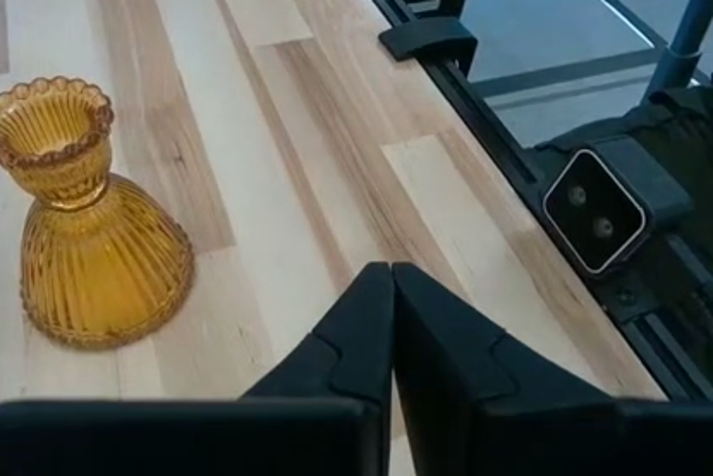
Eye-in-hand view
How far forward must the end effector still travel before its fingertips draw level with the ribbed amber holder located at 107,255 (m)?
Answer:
about 0.095 m
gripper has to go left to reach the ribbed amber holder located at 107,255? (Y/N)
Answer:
Y
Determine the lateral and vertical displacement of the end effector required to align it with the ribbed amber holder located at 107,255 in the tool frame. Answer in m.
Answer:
left by 0.100 m / down by 0.039 m
